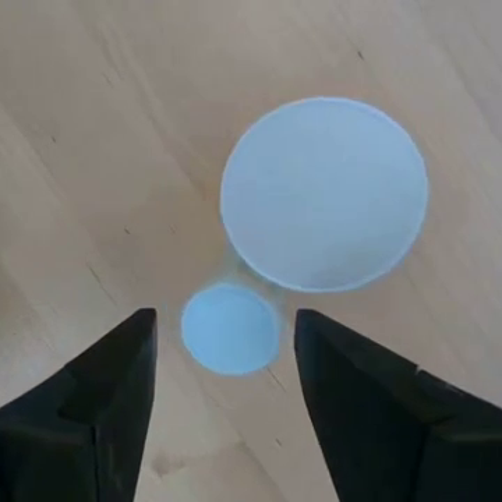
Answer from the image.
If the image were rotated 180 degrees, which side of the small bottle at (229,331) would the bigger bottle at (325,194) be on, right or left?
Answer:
left
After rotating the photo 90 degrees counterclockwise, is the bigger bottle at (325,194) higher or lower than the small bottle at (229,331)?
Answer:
higher
